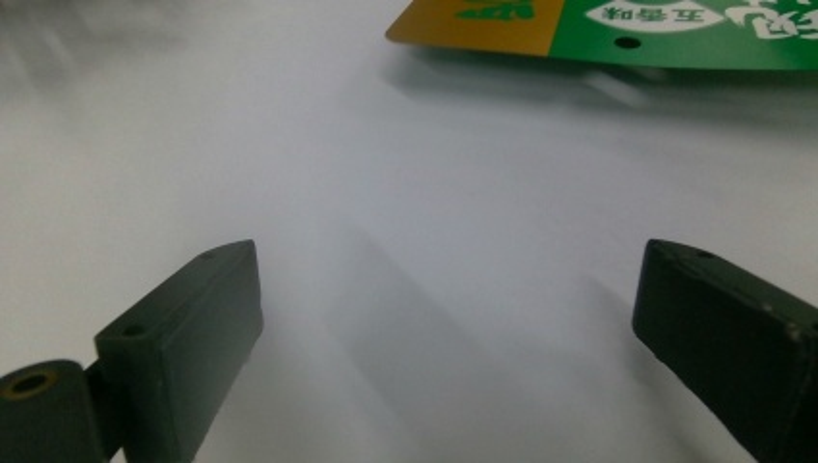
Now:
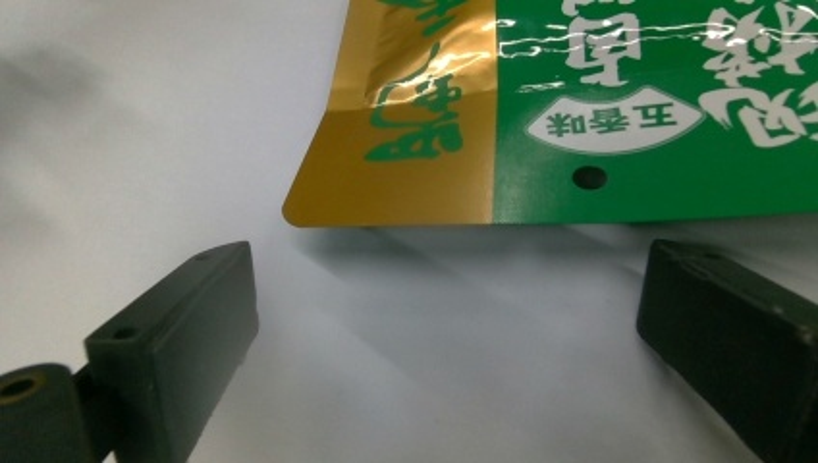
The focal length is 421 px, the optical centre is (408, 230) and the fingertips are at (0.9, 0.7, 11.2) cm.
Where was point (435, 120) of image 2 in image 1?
[513, 2]
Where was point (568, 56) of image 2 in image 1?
out of view
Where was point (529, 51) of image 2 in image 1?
out of view
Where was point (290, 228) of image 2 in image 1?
[384, 52]
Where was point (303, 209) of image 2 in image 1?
[404, 31]
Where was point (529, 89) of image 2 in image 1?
out of view
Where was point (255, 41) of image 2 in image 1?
out of view
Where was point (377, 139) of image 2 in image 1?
[465, 6]
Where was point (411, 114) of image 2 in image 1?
out of view
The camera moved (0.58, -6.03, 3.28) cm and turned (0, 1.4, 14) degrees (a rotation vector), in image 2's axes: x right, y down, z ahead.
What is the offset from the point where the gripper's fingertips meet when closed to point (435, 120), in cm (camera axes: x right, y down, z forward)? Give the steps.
Same point in image 1: (513, 2)
Lens distortion: small
With the camera's turn undone = (513, 2) rotated by (0, -1.4, -14) degrees = (444, -14)
Disparity in y = -14 - 120 = -134 px
Pixels from centre = -14 - 230 = -244 px
Depth = (focal length * move down - pixels from centre * move ahead) / disparity = (421 * (-6.03) - (-244) * 3.28) / (-134) = (-2538.63 - (-800.32)) / (-134) = -1738.31 / (-134) = 13.0 cm
Right of the camera = (x - centre x) * depth / focal length = (435 - 408) * 13.0 / 421 = 0.8 cm
Down from the camera = (y - centre y) * depth / focal length = (120 - 230) * 13.0 / 421 = -3.4 cm
Offset = (right, down, depth) - fingertips = (0.8, -3.4, 13.0) - (0.9, 0.7, 11.2) = (-0.1, -4.1, 1.8) cm
Between the fingers? no
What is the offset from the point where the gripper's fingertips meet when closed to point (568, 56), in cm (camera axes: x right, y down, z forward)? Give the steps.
Same point in image 1: out of view, so can't triangulate
Depth ≈ 12.2 cm
Right of the camera = (x - centre x) * depth / focal length = (568 - 408) * 12.2 / 421 = 4.6 cm
Down from the camera = (y - centre y) * depth / focal length = (56 - 230) * 12.2 / 421 = -5.0 cm
Offset = (right, down, depth) - fingertips = (4.6, -5.0, 12.2) - (0.9, 0.7, 11.2) = (3.7, -5.7, 1.0) cm
Between the fingers? no
